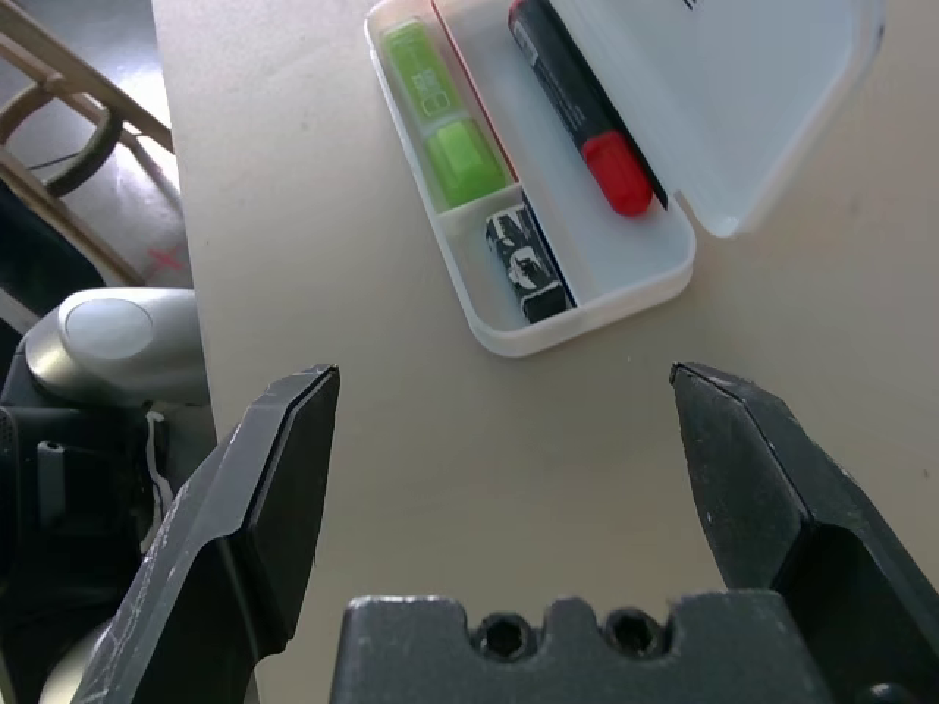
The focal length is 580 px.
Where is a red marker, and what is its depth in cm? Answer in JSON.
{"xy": [539, 33], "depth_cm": 25.9}
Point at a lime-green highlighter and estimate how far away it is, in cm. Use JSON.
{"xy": [467, 169], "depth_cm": 24.4}
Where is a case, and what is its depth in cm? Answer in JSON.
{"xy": [725, 88], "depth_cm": 17.9}
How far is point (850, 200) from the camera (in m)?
0.217
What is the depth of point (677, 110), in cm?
20.3
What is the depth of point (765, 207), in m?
0.183
